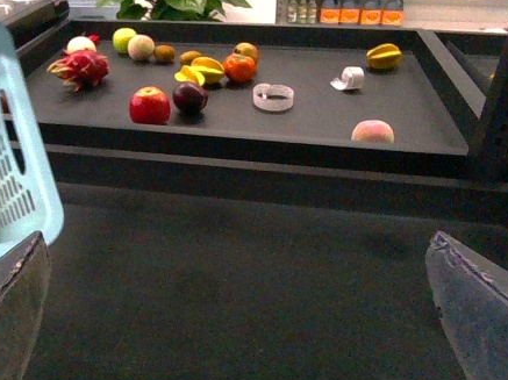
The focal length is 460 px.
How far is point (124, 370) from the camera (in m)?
0.548
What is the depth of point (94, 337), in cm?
58.6
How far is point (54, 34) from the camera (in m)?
1.439
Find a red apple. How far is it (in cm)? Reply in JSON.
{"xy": [149, 101], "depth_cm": 101.2}
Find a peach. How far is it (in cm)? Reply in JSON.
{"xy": [371, 130], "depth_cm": 93.2}
